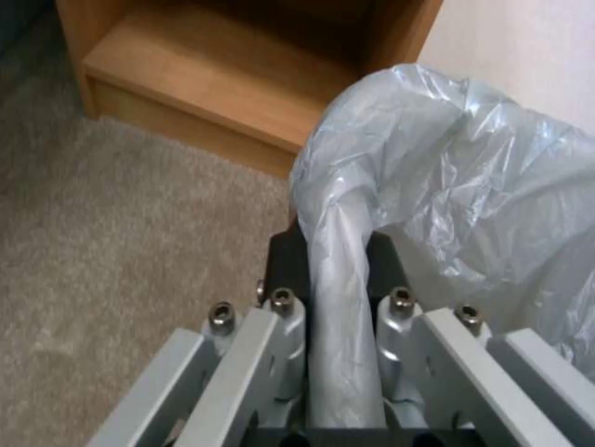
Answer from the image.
**How much more distant than the spot at (x=341, y=161) is the spot at (x=206, y=204)? Report lengths in inches. Answer in JSON.**
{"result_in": 11.9}

**Tell me the distance between the camera and the spot at (x=131, y=45). Report lengths in inches. Answer in JSON.**
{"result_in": 16.8}

**Hey, which is nearer the camera, the spot at (x=440, y=387) or the spot at (x=307, y=289)? Answer in JSON.**
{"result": "spot at (x=440, y=387)"}

**How far from the camera would you say the spot at (x=130, y=170) is? Report lengths in inches. Answer in JSON.**
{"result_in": 16.3}

**How far from the camera would you say the spot at (x=94, y=36) is? Report lengths in inches. Answer in JSON.**
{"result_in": 15.8}

**I want to know how far the spot at (x=341, y=161) is from the spot at (x=131, y=45). Report lengths in inches. Answer in JSON.**
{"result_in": 17.0}

